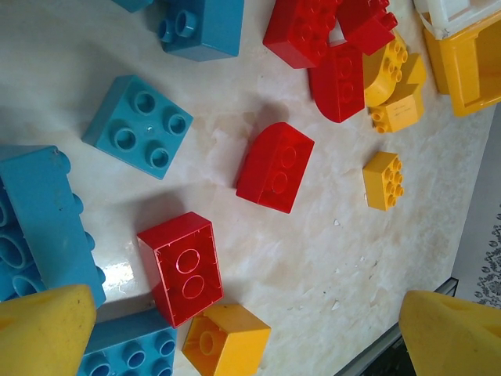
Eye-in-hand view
When the orange lego at (227, 338) is pulled away from the blue lego at (138, 127), which side of the orange lego at (227, 338) goes first, right or left? right
In this photo, which edge of the blue lego at (138, 127) faces toward the orange lego at (227, 338): left or right? right
